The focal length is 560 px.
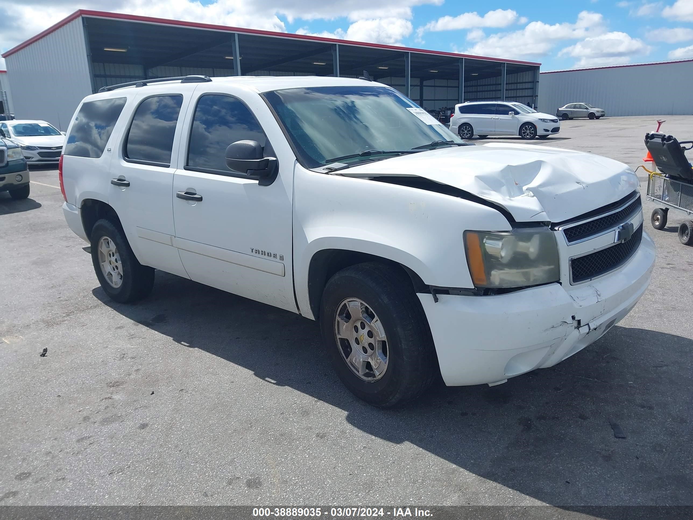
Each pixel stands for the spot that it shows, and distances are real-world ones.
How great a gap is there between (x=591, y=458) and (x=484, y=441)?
1.73 feet

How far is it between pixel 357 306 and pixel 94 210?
11.2 ft

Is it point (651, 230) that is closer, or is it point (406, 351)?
point (406, 351)

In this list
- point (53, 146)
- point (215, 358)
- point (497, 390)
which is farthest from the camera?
point (53, 146)

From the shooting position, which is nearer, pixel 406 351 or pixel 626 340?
pixel 406 351

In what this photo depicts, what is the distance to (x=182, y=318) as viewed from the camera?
504 cm

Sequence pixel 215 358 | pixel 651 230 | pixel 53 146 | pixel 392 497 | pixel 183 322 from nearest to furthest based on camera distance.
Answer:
pixel 392 497 < pixel 215 358 < pixel 183 322 < pixel 651 230 < pixel 53 146

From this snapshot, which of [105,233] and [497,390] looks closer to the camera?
[497,390]

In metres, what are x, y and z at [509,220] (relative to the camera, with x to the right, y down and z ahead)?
(0.79, -0.19, 2.73)

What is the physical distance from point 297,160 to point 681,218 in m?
7.05

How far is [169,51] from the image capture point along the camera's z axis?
3080cm

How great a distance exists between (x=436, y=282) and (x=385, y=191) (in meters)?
0.58

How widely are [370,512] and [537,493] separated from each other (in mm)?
777

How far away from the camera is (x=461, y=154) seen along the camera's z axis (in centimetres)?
355

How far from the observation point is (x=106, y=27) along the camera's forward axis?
23125 millimetres

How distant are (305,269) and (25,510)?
1.86 meters

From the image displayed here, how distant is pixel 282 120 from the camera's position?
3674mm

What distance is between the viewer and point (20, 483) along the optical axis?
2.83 meters

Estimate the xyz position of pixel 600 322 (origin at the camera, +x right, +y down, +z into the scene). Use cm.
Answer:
(134, 33, 295)

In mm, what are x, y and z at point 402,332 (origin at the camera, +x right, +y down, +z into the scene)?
(295, 385, 2973)

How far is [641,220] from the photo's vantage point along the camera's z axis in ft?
12.1

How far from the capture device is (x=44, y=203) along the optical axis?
11.8m

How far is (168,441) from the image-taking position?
3.13 metres
